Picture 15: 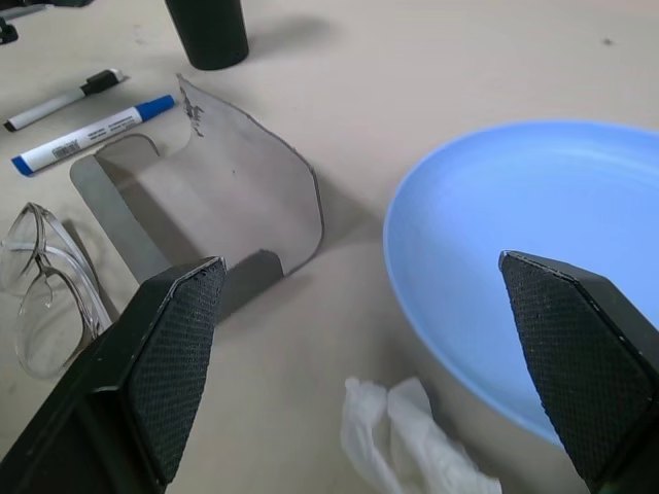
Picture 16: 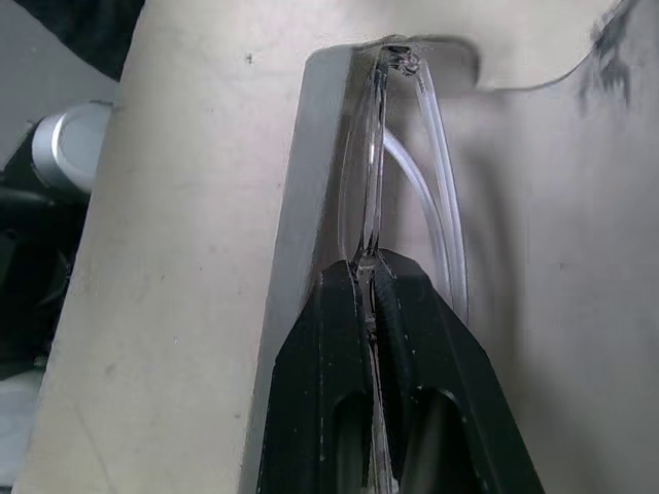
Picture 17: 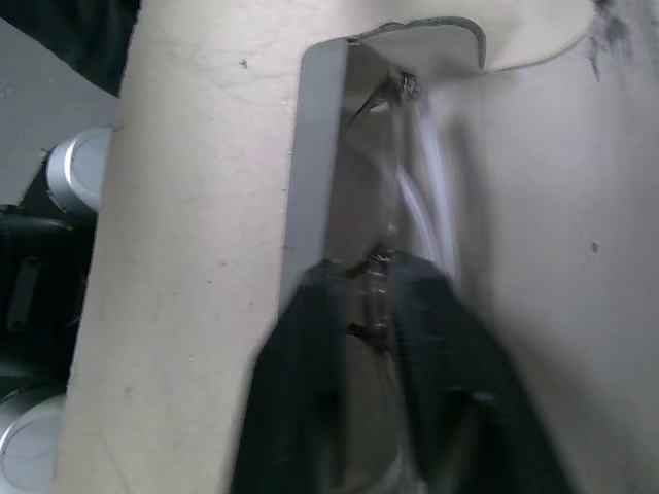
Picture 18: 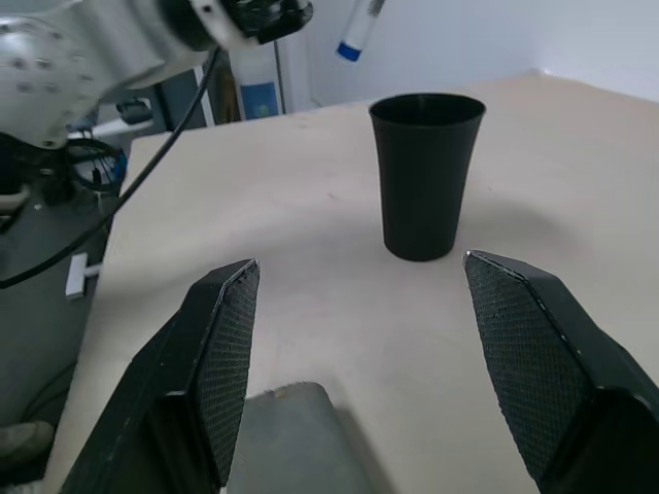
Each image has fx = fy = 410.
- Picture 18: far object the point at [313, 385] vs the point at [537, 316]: the point at [313, 385]
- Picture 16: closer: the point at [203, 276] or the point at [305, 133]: the point at [305, 133]
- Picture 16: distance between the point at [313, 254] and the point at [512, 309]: 0.048 m
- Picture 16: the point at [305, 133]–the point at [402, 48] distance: 0.035 m
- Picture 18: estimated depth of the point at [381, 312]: 0.275 m
